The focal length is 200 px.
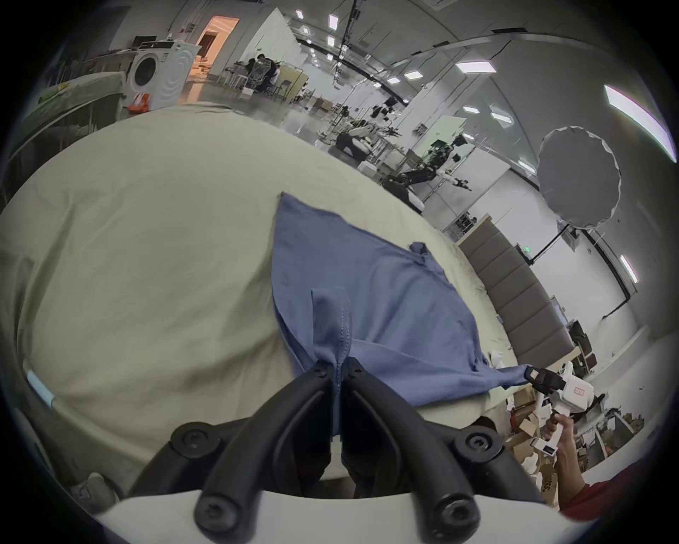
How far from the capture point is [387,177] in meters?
2.717

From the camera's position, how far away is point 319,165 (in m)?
0.692

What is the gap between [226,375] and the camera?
152 millimetres

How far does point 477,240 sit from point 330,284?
1457 millimetres

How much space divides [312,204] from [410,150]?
389.4 cm

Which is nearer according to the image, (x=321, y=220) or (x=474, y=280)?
(x=321, y=220)

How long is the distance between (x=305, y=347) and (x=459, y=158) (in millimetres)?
2930

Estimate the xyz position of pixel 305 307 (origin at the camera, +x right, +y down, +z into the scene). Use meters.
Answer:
(-0.044, 0.045, 0.257)

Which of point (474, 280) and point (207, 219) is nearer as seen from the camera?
point (207, 219)

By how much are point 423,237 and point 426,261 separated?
304 mm

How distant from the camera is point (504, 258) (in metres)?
1.050

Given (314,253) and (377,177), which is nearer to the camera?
(314,253)

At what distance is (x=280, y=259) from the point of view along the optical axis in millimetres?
284

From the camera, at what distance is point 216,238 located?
0.786 feet

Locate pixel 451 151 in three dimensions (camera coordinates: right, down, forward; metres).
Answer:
(1.488, -1.619, 2.080)

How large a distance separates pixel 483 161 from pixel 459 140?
76.8 centimetres

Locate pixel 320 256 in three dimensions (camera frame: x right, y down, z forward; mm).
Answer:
(-33, -28, 343)

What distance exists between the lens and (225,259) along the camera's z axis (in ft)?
0.757

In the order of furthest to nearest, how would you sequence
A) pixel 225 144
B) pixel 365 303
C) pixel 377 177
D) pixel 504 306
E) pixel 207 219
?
pixel 377 177 → pixel 504 306 → pixel 225 144 → pixel 365 303 → pixel 207 219

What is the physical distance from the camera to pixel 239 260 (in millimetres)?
243

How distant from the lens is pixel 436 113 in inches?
168.33

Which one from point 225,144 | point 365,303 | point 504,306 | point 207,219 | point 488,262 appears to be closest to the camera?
point 207,219

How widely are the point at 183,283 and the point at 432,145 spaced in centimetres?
318.9
